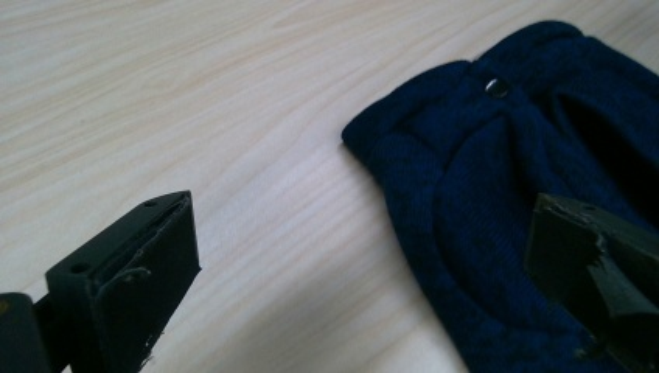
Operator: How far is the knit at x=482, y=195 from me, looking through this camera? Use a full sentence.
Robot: From the look of it, the knit at x=482, y=195 is 145 mm from the camera.
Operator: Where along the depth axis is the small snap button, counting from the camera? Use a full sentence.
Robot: The z-distance from the camera to the small snap button is 176 mm.
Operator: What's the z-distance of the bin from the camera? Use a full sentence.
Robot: No bin in view, so I can't say.
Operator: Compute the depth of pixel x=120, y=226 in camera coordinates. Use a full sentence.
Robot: The camera is separated from pixel x=120, y=226 by 71 mm.
